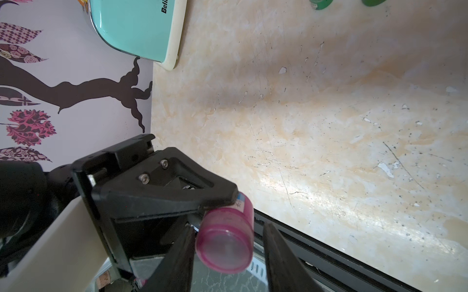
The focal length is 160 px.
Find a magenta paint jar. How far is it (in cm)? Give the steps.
Position in the image: (225, 237)
Edge pixels: (198, 230), (253, 233)
Size in pixels = √((253 - 198)² + (233 - 230)²) = 55 px
True size ≈ 3.0 cm
Depth = focal length × true size / size in pixels = 160 × 3.0 / 55 = 8.7 cm
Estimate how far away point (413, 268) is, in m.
0.210
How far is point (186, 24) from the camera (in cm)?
43.6
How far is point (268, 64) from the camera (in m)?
0.310
